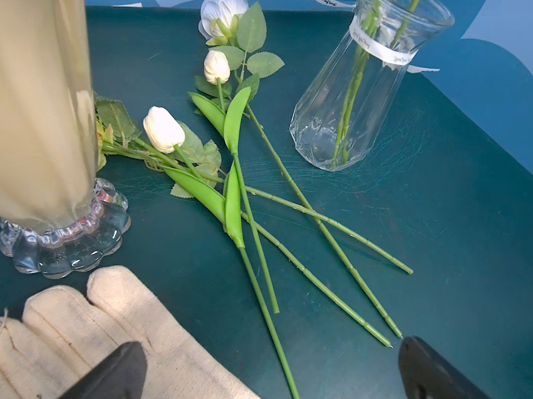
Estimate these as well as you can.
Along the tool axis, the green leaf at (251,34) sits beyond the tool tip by 36.8cm.
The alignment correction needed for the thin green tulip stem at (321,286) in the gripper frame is 4.6cm right and 10.3cm down.
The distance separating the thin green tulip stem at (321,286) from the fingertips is 16.7cm.
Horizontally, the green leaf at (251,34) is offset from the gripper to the left.
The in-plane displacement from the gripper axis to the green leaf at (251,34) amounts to 3.3cm left and 10.6cm up.
